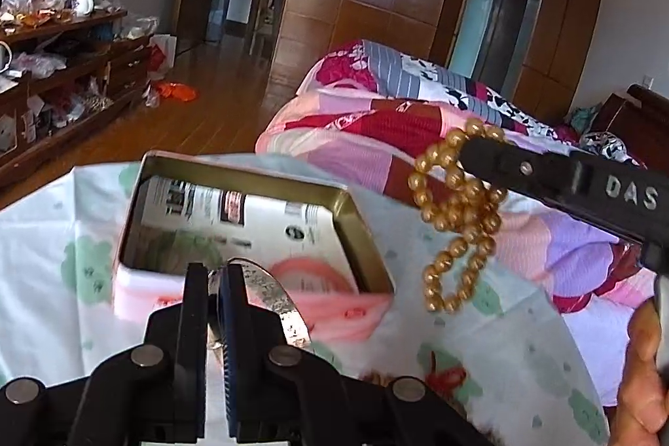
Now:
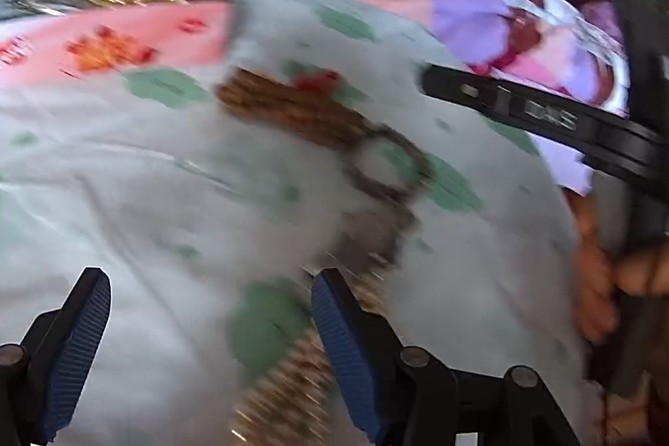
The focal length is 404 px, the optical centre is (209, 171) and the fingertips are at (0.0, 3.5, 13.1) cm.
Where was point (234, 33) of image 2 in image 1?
[386, 310]
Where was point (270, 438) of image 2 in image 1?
out of view
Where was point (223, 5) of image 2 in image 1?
[387, 297]
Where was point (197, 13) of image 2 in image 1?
[363, 303]
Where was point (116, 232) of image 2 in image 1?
out of view
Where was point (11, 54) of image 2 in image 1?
[175, 302]
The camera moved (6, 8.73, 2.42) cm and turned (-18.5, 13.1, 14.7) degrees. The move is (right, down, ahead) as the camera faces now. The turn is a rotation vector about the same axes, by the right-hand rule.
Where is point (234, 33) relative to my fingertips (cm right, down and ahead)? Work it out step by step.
In image 1: (386, 310)
Lens distortion: too large to triangulate
Depth by eye ≈ 32.4 cm
Right of the camera ≈ 2.1 cm
Down from the camera ≈ -11.6 cm
Offset = (right, down, depth) − fingertips = (2.1, -11.6, 32.4) − (0.0, 3.5, 13.1) = (2.1, -15.1, 19.3) cm
If I closed now, would that point be between the fingertips? no
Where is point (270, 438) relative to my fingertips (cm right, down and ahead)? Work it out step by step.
In image 1: out of view, so can't triangulate
Depth by eye ≈ 11.5 cm
Right of the camera ≈ 2.1 cm
Down from the camera ≈ 9.1 cm
Offset = (right, down, depth) − fingertips = (2.1, 9.1, 11.5) − (0.0, 3.5, 13.1) = (2.1, 5.6, -1.6) cm
If I closed now, would that point be between the fingertips? no
